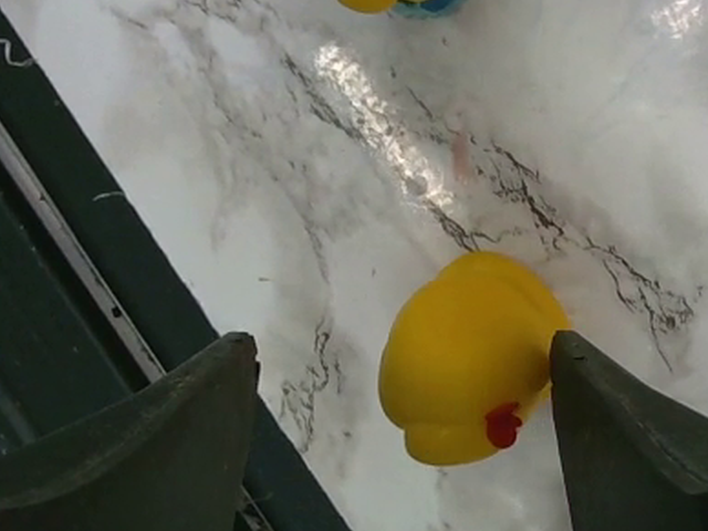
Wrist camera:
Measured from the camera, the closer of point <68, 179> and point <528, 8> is point <528, 8>.
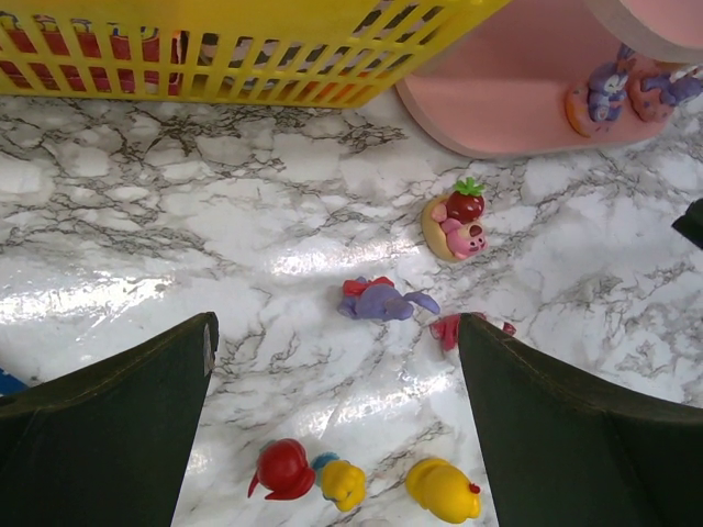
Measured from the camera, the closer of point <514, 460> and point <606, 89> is point <514, 460>.
